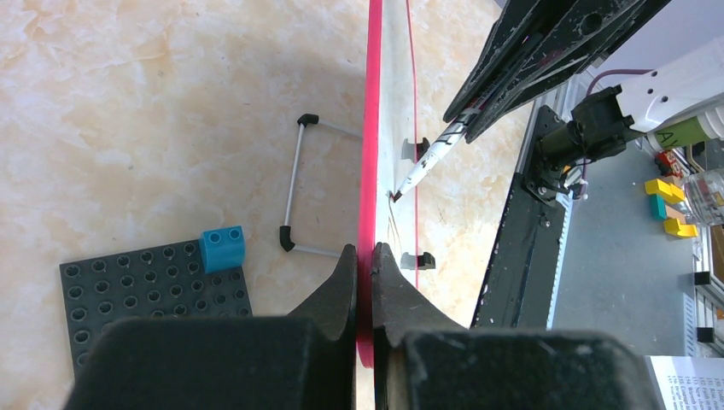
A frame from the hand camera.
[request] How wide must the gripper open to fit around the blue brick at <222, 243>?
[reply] 33 mm
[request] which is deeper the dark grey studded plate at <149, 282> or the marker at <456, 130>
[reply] the dark grey studded plate
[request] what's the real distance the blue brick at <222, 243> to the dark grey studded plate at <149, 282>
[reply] 63 mm
